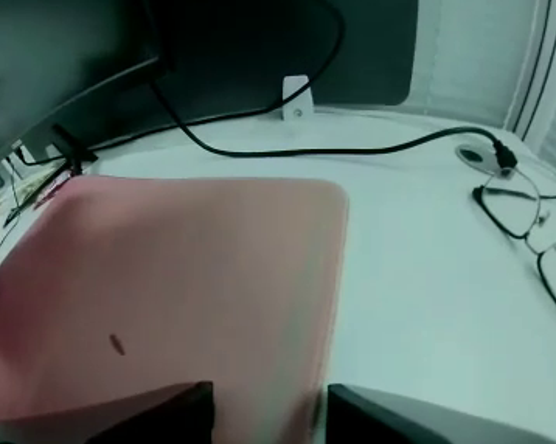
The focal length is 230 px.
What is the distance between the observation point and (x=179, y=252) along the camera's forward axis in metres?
0.182

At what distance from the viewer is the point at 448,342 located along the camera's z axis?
106 millimetres

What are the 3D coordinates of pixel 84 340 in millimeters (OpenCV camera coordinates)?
(-147, 83, 130)

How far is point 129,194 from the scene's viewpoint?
25.4cm

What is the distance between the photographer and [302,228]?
0.181 meters

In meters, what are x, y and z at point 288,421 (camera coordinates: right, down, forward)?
(0.007, 0.108, 0.099)

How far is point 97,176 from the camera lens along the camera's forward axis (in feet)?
1.029

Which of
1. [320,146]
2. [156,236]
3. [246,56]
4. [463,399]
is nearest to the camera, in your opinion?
[463,399]

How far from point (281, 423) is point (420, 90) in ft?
1.415

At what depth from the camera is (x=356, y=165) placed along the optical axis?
0.762 ft

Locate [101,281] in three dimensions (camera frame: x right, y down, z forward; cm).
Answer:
(-15.3, 4.5, 16.8)

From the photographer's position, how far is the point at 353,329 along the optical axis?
0.397 ft

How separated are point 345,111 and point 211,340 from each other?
0.339 metres

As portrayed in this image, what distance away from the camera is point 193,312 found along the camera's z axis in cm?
14.1

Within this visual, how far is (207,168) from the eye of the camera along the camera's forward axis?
0.268m

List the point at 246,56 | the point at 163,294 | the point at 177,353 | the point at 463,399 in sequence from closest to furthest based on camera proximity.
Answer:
the point at 463,399 → the point at 177,353 → the point at 163,294 → the point at 246,56

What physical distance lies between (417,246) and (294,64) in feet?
0.917

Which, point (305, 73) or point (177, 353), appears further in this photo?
point (305, 73)

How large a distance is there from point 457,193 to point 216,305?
0.224 metres

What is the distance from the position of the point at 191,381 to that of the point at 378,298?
0.125 metres

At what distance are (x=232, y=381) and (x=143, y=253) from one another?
0.136 m

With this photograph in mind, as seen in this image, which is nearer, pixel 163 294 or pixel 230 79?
pixel 163 294

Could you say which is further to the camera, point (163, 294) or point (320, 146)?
point (320, 146)
